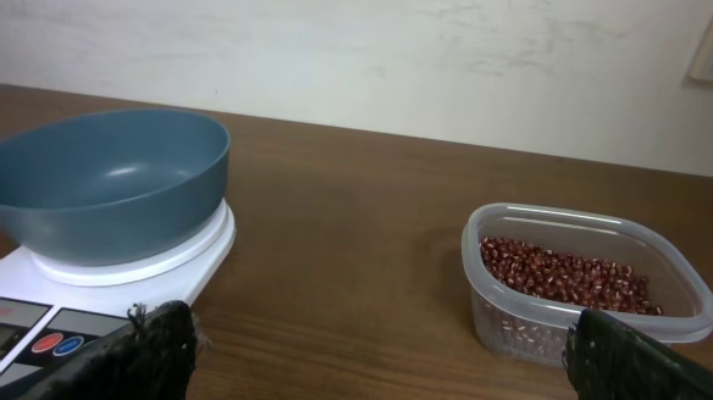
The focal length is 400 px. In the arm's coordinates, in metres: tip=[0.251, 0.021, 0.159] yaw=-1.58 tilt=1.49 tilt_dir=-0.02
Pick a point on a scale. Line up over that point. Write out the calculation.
Scale: pixel (66, 301)
Spot straight below the gripper: below the image
Gap right in the image ~ -0.212 m
Gap up in the image ~ 0.129 m
Image right, in the arm's axes = (cos(yaw), sin(yaw)) = (cos(-1.58), sin(-1.58)) = (-0.009, -1.000)
Image up, in the arm's axes = (-sin(yaw), cos(yaw)) = (1.000, -0.009)
Move = gap right * image right + gap up * image up = -0.212 * (-0.009, -1.000) + 0.129 * (1.000, -0.009) = (0.131, 0.211) m
New position = tip + move = (0.251, 0.021) + (0.131, 0.211) = (0.382, 0.232) m
Distance to move = sqrt(0.131**2 + 0.211**2) = 0.248 m
Lined up before the move (within 0.02 m)? 0.248 >= 0.02, so no
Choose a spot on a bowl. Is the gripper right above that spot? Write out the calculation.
Bowl: pixel (115, 175)
Spot straight below the gripper: below the image
Gap right in the image ~ -0.246 m
Gap up in the image ~ 0.255 m
Image right, in the arm's axes = (cos(yaw), sin(yaw)) = (cos(-1.58), sin(-1.58)) = (-0.009, -1.000)
Image up, in the arm's axes = (-sin(yaw), cos(yaw)) = (1.000, -0.009)
Move = gap right * image right + gap up * image up = -0.246 * (-0.009, -1.000) + 0.255 * (1.000, -0.009) = (0.257, 0.244) m
New position = tip + move = (0.251, 0.021) + (0.257, 0.244) = (0.508, 0.265) m
Distance to move = sqrt(0.257**2 + 0.244**2) = 0.354 m
Lined up (within 0.02 m)? 0.354 >= 0.02, so no
